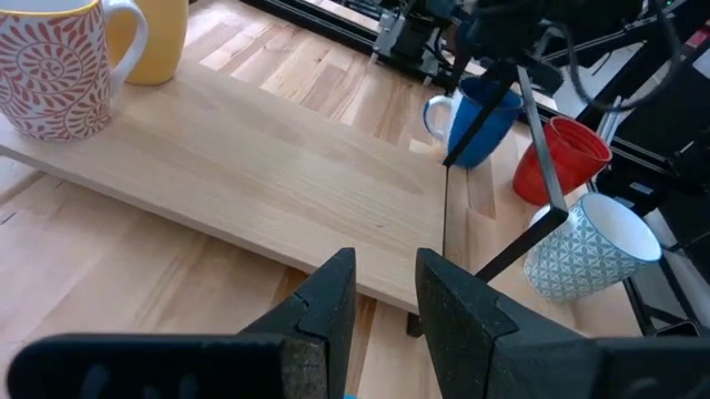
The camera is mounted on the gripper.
Between the spot at (254, 109) and the spot at (310, 32), the one that lies farther from the camera is the spot at (310, 32).
In camera coordinates, the spot at (457, 382) has a depth of 76 millimeters.
Relative to the camera, the spot at (494, 67) sits at a depth of 415 millimeters.
Comparing how far the spot at (133, 318) and the spot at (340, 293) are from the camera, the farther is the spot at (133, 318).
The spot at (54, 244) appears at a camera distance of 274 millimeters.
The distance separating the spot at (254, 109) and the spot at (340, 293) is roughly 353 millimeters.
